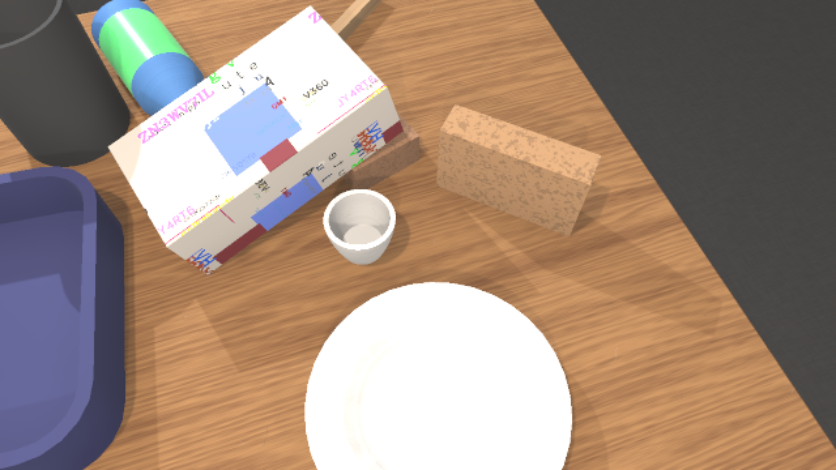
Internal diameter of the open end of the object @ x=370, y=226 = 0.04 m
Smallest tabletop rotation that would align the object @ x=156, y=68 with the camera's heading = 38°
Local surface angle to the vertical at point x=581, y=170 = 90°
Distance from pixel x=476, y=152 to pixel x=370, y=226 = 0.09 m
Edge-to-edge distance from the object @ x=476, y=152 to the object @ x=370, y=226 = 0.05 m
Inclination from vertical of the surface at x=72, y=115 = 0°
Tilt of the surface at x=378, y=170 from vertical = 0°
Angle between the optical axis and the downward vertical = 31°
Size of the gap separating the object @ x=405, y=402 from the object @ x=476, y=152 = 0.07 m
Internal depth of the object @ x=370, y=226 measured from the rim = 0.03 m
